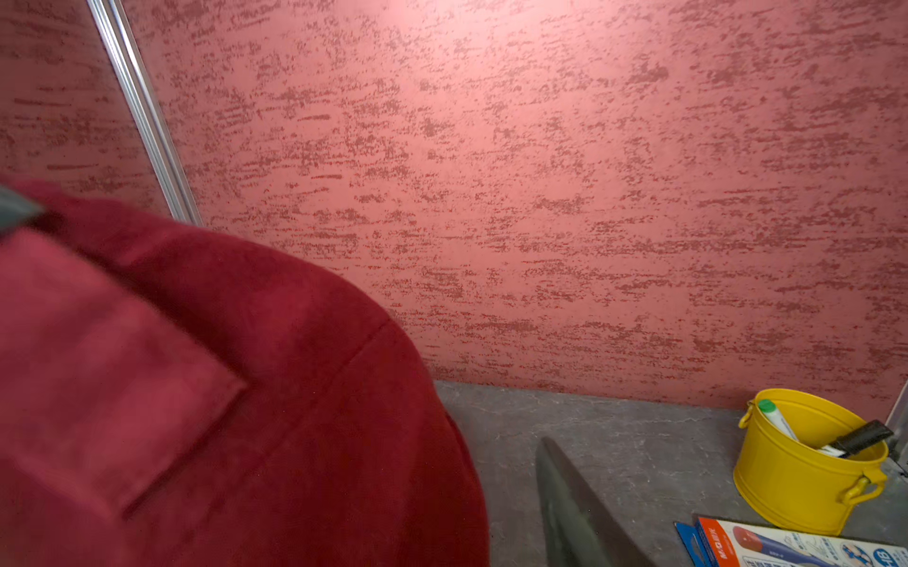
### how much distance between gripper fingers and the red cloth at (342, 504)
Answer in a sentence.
The red cloth at (342, 504) sits 45 mm from the gripper's fingertips.

